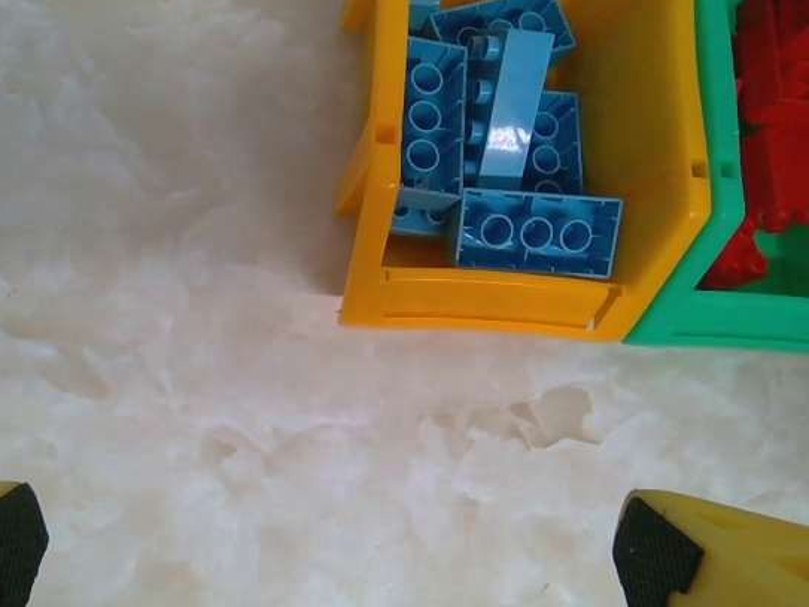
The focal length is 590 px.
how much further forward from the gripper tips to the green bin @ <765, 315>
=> Approx. 14.4 centimeters
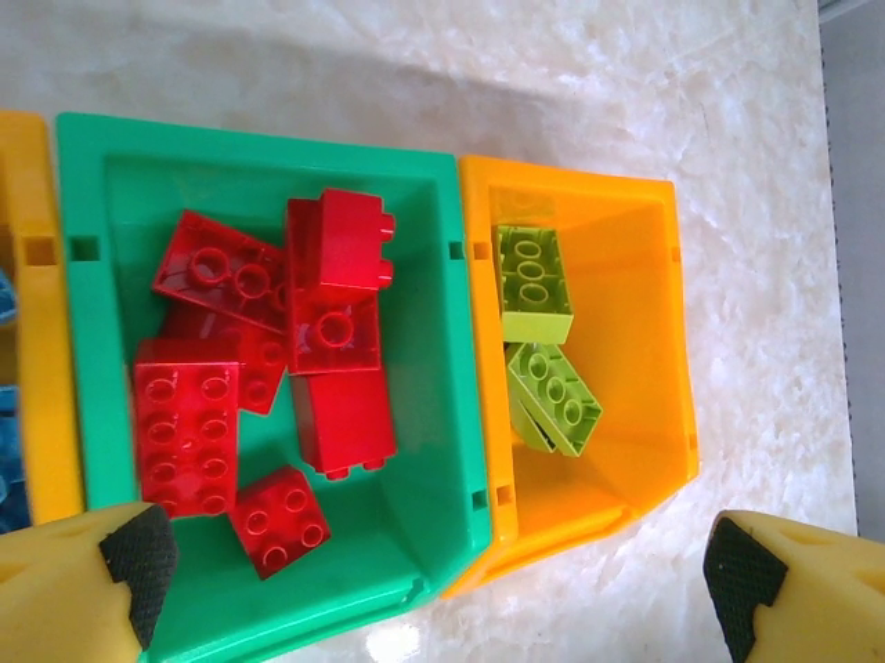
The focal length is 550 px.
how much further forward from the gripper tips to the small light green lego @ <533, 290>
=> Approx. 16.9 centimeters
